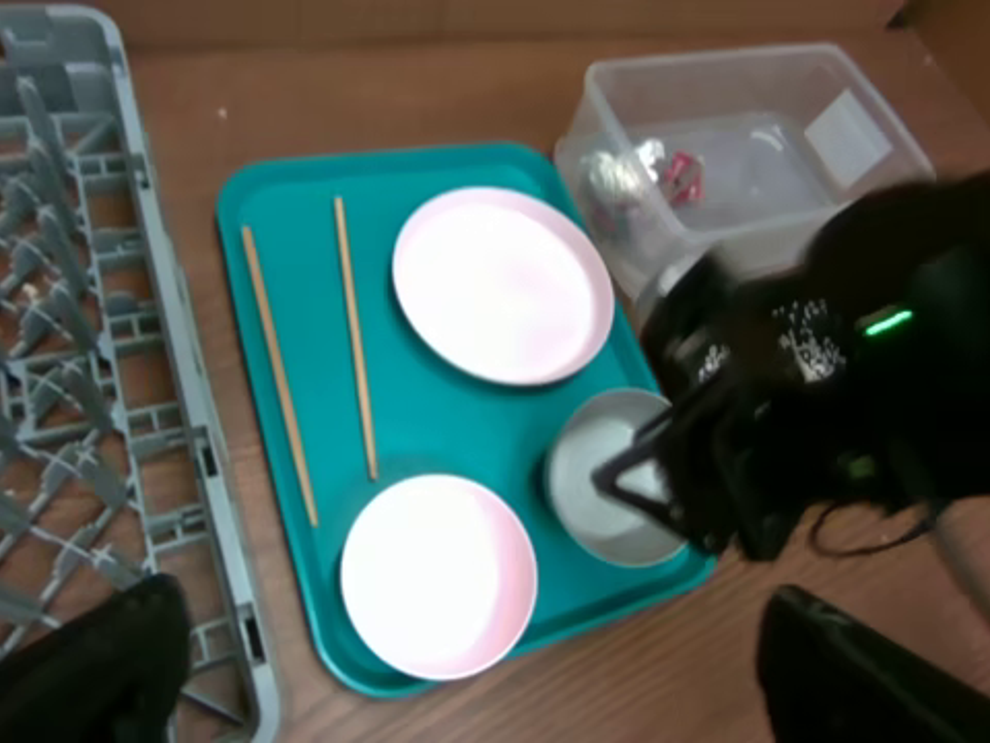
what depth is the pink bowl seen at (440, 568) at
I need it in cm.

44.8

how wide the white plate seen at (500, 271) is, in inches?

7.3

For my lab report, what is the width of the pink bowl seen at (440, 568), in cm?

11.9

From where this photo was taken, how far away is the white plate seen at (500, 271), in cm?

56.3

